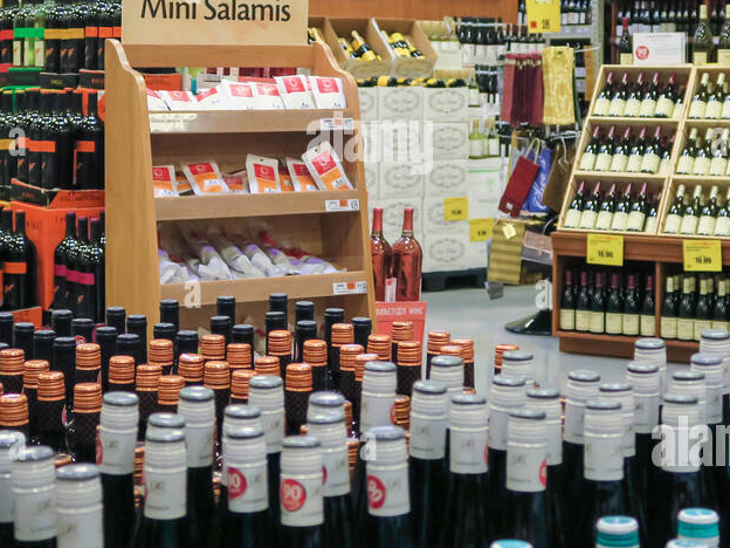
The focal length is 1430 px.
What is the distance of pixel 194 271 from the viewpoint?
14.2 feet

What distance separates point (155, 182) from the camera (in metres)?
4.29

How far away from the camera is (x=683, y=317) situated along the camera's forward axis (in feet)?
22.7

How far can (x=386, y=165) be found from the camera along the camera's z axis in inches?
341

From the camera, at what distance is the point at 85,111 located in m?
4.56

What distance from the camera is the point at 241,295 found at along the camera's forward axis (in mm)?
4284

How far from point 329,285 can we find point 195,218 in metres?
0.46

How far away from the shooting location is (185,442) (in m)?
1.57

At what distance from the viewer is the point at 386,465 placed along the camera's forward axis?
62.7 inches

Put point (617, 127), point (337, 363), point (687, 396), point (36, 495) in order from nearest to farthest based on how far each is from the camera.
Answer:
point (36, 495)
point (687, 396)
point (337, 363)
point (617, 127)

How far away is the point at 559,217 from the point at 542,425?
19.0ft

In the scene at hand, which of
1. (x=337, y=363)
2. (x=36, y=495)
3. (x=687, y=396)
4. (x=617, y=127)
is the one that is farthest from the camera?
(x=617, y=127)

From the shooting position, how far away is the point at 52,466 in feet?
4.76

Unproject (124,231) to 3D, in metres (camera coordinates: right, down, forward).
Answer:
(-0.72, -0.13, 4.30)

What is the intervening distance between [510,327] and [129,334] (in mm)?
5557

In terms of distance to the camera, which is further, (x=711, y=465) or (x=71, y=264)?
(x=71, y=264)

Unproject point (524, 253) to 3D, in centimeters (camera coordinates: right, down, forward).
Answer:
(86, -11, 773)

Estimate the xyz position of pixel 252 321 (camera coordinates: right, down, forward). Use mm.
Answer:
(-346, 144, 4398)

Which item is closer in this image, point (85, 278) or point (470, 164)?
point (85, 278)

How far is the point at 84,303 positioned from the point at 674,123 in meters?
3.77

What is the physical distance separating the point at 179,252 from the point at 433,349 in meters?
2.36

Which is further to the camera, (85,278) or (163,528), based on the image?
(85,278)

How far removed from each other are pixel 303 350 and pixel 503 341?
529cm
